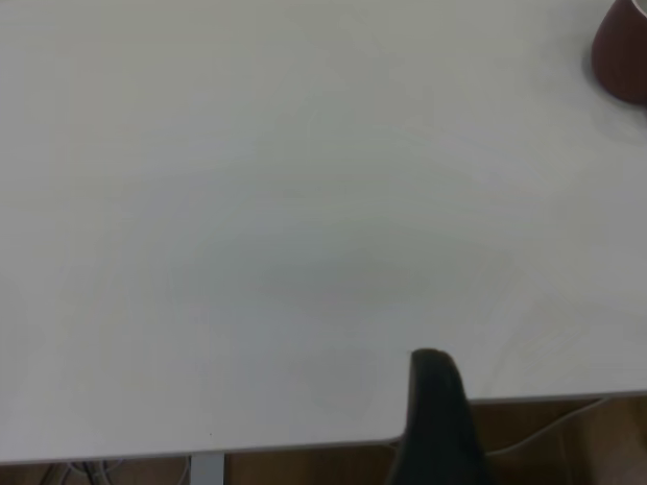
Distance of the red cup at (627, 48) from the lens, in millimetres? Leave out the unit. 517
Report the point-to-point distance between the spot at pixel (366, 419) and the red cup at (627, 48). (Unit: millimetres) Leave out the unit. 360
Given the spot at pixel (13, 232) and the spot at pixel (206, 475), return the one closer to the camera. spot at pixel (13, 232)
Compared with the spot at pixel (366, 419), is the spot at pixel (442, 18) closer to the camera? Nope.
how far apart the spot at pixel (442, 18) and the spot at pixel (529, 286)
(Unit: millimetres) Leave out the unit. 275
